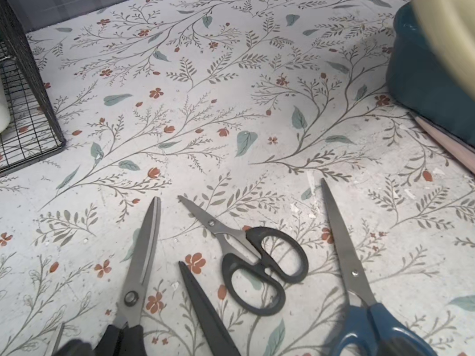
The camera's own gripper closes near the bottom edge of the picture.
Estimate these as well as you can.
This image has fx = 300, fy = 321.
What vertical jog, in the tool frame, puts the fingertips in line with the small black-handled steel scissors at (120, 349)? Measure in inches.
3.2 inches down
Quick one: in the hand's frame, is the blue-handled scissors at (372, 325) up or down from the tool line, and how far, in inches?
2.7 inches down
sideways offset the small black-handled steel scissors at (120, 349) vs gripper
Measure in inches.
2.7 inches to the left
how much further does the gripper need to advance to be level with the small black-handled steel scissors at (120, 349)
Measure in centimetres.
Approximately 5.9 centimetres
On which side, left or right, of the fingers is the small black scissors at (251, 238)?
Right
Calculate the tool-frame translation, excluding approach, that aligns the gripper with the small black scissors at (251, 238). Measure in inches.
0.6 inches to the right, 2.0 inches down
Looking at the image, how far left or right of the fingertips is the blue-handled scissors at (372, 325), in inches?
3.4 inches to the right
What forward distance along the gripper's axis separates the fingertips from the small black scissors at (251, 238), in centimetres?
Approximately 12.3 centimetres
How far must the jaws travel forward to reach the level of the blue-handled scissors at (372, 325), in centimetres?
Approximately 6.4 centimetres
